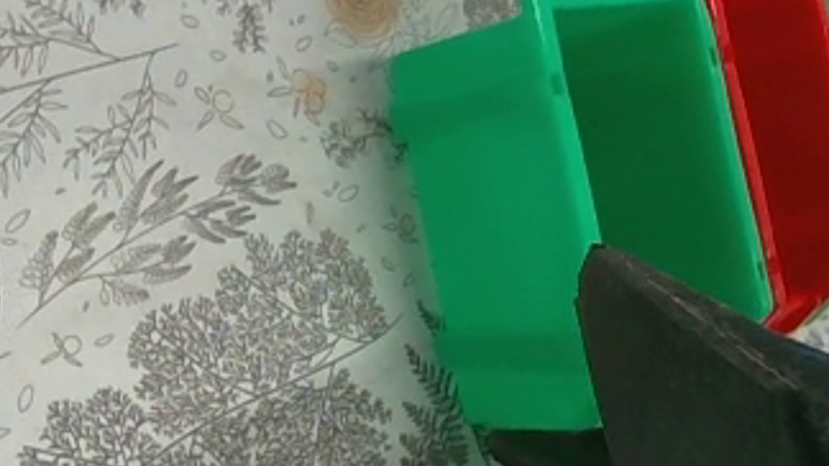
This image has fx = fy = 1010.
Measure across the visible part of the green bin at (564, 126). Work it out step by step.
Real size ≈ 13.0 cm
Opposite edges: (426, 234), (739, 168)
Size in the image = sqrt((739 - 426)^2 + (234 - 168)^2) = 320 px
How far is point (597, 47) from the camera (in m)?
0.43
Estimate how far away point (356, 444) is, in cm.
35.7
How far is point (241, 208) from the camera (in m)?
0.34
